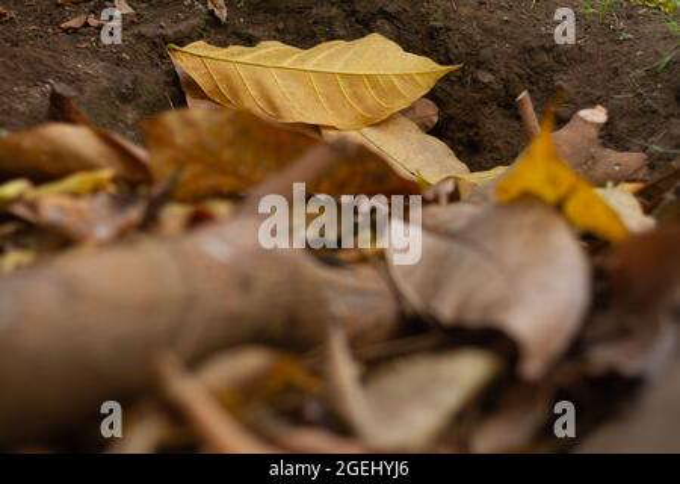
The direct distance between the twig at (528, 114) and the yellow leaf at (312, 79) works out to 15.3 cm.
From the viewpoint of this photo, the twig at (528, 114) is 75.9 cm away.
Looking through the camera, the yellow leaf at (312, 79) is about 86.2 cm away.
Going straight from the point at (585, 126) to the brown leaf at (248, 155) covers 20.1 cm.
The brown leaf at (248, 155) is at a depth of 60.4 cm.
From the point at (204, 357) to the point at (472, 141) it is 52.9 cm.
